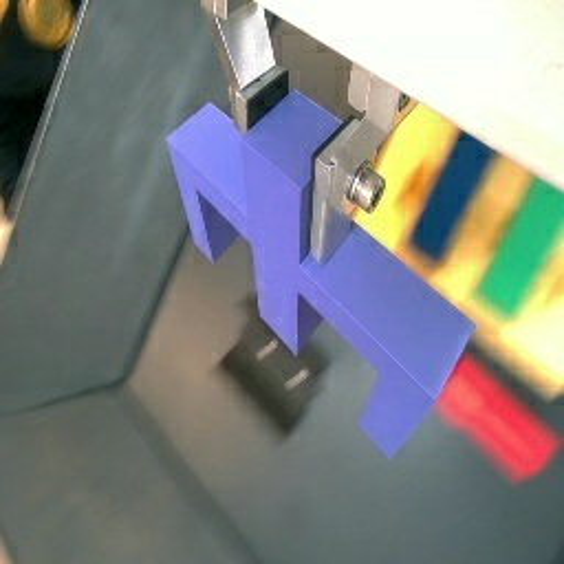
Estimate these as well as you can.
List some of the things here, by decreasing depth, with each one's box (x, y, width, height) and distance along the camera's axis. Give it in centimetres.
1. blue block: [412, 132, 79, 128], 32.0 cm
2. yellow wooden board: [355, 104, 209, 295], 31.4 cm
3. green block: [478, 178, 86, 137], 29.5 cm
4. red block: [436, 355, 126, 127], 29.1 cm

